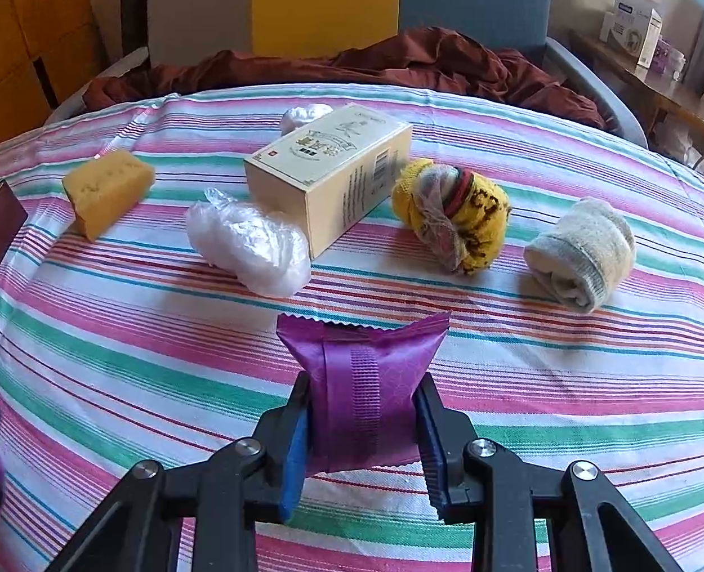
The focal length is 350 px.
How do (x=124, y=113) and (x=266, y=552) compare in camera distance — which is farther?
(x=124, y=113)

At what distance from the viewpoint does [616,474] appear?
4.59 inches

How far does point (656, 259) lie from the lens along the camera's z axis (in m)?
0.200

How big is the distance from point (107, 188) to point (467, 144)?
0.967 feet

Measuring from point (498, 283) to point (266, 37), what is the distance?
898 millimetres

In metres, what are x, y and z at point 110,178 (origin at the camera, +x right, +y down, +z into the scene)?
(-0.184, -0.082, 0.208)

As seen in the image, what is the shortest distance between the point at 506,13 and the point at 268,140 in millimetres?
752

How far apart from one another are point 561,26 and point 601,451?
1.253m

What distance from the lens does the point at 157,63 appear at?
78.8 cm

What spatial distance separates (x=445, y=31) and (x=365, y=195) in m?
0.435

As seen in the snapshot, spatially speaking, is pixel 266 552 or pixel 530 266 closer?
pixel 266 552

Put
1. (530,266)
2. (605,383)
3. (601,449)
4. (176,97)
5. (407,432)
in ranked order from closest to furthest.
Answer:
(407,432), (601,449), (605,383), (530,266), (176,97)

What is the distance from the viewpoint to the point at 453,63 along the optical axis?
17.54 inches

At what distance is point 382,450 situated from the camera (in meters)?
0.102

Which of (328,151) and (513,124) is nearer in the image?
(328,151)

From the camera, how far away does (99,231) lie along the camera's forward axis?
8.24 inches

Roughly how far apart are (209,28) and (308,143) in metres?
0.899

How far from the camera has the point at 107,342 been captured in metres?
0.163

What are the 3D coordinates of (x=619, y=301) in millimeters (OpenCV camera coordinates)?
(177, 10, 180)

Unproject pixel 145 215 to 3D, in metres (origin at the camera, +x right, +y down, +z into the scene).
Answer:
(-0.157, -0.054, 0.226)

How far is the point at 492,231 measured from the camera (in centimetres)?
16.9

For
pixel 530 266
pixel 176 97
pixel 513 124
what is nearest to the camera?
pixel 530 266

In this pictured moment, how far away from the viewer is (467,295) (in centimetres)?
18.5
